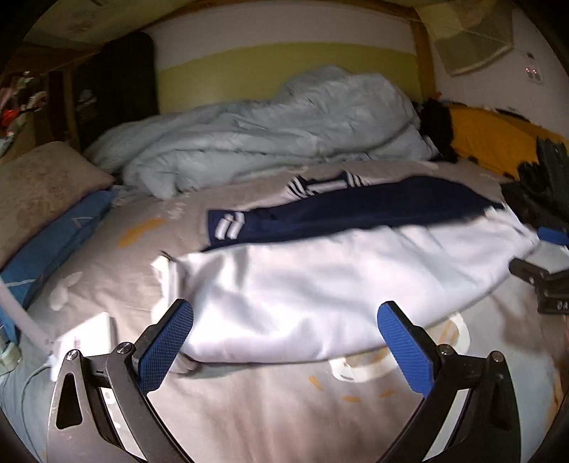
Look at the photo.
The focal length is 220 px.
<question>If you measured from the camera, would the surface at (297, 168) or the bed at (248, 409) be closer? Answer in a sentence.</question>
<answer>Looking at the surface at (297, 168) and the bed at (248, 409), what sits nearer the lens is the bed at (248, 409).</answer>
<question>Who's closer to the camera, the surface at (117, 301) or the surface at (186, 287)? Answer in a sentence.</question>
<answer>The surface at (117, 301) and the surface at (186, 287) differ in depth, and the closer of them is the surface at (186, 287).</answer>
<question>Measure the straight-line distance from the surface at (251, 410) to the bed at (248, 409). Answer in a sentence.</question>
<answer>Going straight from the surface at (251, 410) to the bed at (248, 409) covers 0.3 cm.</answer>
<question>How far into the scene is the surface at (301, 401), counting from the camera? Answer in a sentence.</question>
<answer>The estimated depth of the surface at (301, 401) from the camera is 13.7 cm.</answer>
<question>Camera-to-surface at (408, 264) range? Answer in a sentence.</question>
<answer>The surface at (408, 264) has a depth from the camera of 21.1 cm.</answer>
<question>how far is it the surface at (117, 301) to the surface at (301, 401)
Answer in a sentence.</question>
<answer>The vector from the surface at (117, 301) to the surface at (301, 401) has a length of 28.2 cm.</answer>
<question>i need the depth for the surface at (260, 381)
Answer in a sentence.</question>
<answer>Looking through the camera, the surface at (260, 381) is about 15.6 cm away.</answer>
<question>Estimate how far from the lens the surface at (251, 410) is. Answer in a sentence.</question>
<answer>The distance from the camera to the surface at (251, 410) is 13.3 cm.</answer>
